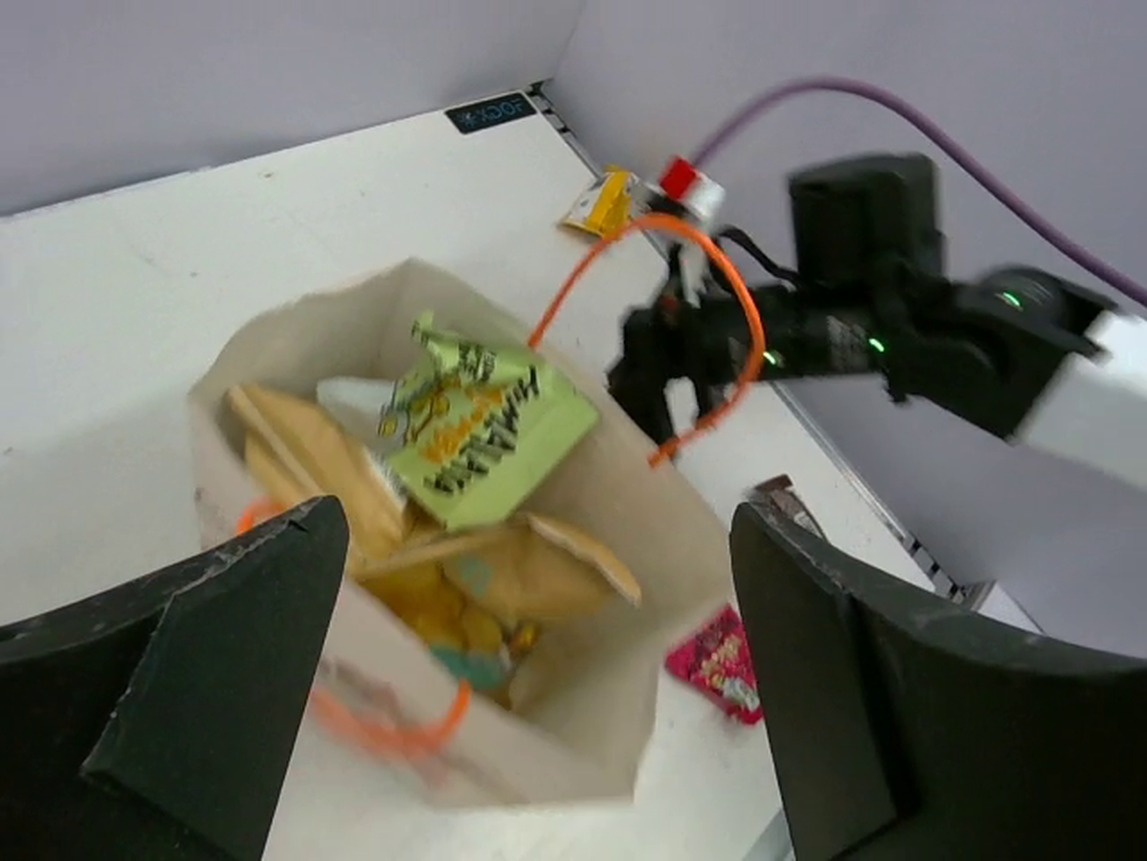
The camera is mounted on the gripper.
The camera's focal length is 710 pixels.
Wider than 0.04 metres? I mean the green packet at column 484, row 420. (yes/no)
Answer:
Yes.
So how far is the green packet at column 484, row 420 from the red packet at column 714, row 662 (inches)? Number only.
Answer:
13.8
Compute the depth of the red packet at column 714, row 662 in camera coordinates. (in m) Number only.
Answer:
0.569
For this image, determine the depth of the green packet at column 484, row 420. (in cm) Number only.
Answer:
32.1
